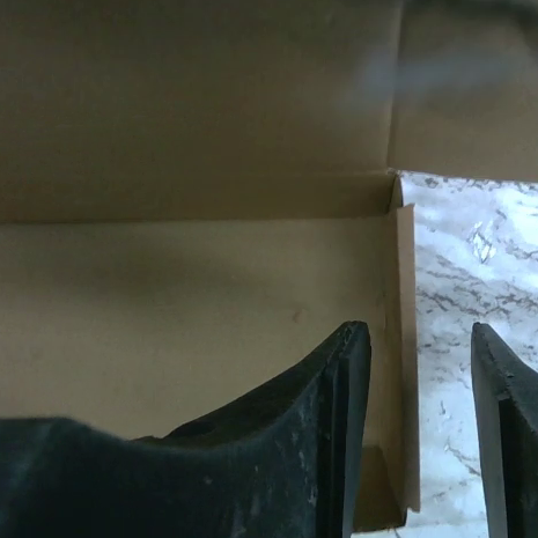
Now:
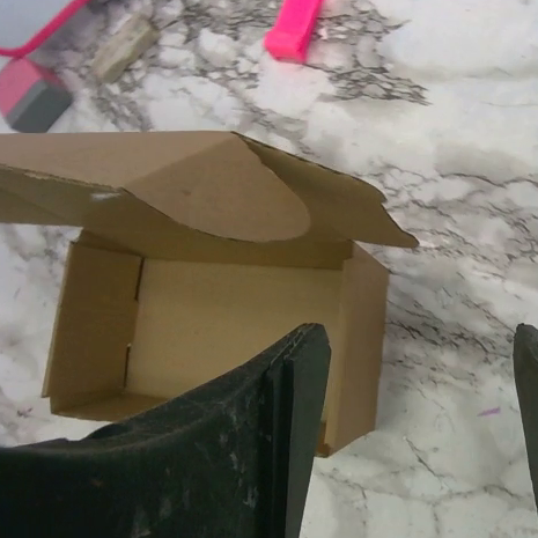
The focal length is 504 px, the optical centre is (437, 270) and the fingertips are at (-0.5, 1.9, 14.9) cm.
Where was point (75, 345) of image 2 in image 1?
out of view
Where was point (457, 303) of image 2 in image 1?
[501, 254]
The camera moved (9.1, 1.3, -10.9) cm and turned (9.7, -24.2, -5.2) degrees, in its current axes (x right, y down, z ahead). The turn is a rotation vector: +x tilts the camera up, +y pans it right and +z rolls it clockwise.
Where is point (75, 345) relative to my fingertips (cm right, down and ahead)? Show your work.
Match in image 1: out of view, so can't triangulate
Depth by eye ≈ 29.2 cm
Right of the camera ≈ -21.2 cm
Down from the camera ≈ 4.4 cm
Offset = (right, down, depth) - fingertips = (-21.2, 4.4, 29.2) - (-0.5, 1.9, 14.9) = (-20.7, 2.5, 14.3) cm
Is that point where the fingertips would close? no
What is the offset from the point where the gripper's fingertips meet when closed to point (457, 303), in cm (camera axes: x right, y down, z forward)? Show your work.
Match in image 1: (501, 254)
Lens distortion: small
Without the rotation = (501, 254) rotated by (-9.7, 24.2, 5.2) degrees = (745, 363)
Disparity in x = 745 - 457 = 288 px
Pixels from centre = 745 - 437 = 308 px
Depth = (focal length * move right - pixels from centre * move ahead) / disparity = (504 * 9.1 - 308 * (-10.9)) / 288 = (4586.4 - (-3357.2)) / 288 = 7943.6 / 288 = 27.6 cm
Right of the camera = (x - centre x) * depth / focal length = (457 - 437) * 27.6 / 504 = 1.1 cm
Down from the camera = (y - centre y) * depth / focal length = (303 - 270) * 27.6 / 504 = 1.8 cm
Offset = (right, down, depth) - fingertips = (1.1, 1.8, 27.6) - (-0.5, 1.9, 14.9) = (1.6, -0.1, 12.7) cm
Is that point where the fingertips would close? no
